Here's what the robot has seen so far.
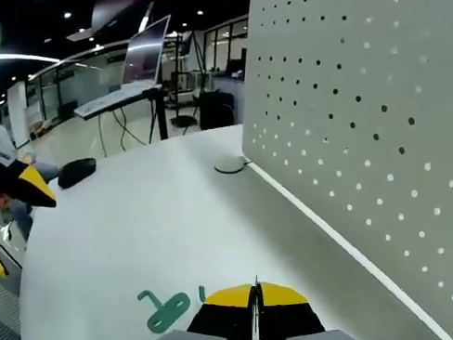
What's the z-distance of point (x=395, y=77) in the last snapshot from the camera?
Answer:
around 9.5 cm
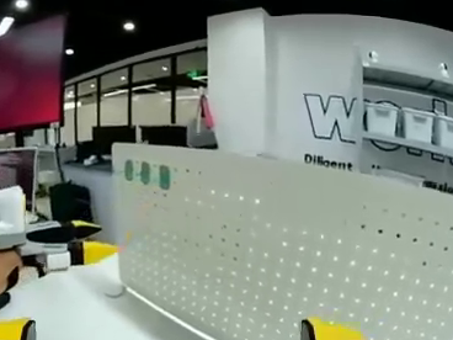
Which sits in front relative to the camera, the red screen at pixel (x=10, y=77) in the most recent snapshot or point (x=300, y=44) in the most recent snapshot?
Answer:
the red screen at pixel (x=10, y=77) in the most recent snapshot
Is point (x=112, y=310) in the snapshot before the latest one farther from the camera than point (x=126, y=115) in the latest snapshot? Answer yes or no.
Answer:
no
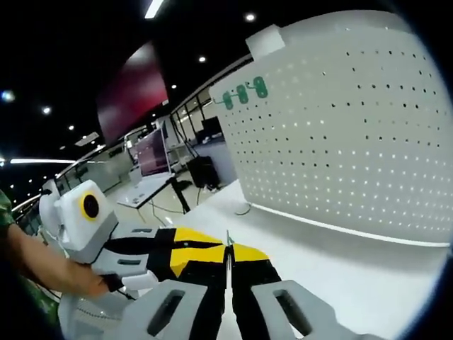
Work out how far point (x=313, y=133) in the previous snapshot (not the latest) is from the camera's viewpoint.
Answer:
around 265.4 cm
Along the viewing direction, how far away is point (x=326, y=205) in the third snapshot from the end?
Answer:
around 19.6 cm
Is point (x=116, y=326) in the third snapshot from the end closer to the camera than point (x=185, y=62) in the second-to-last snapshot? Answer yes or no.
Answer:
yes
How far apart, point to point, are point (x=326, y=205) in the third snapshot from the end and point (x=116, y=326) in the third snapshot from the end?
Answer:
around 25.0 cm
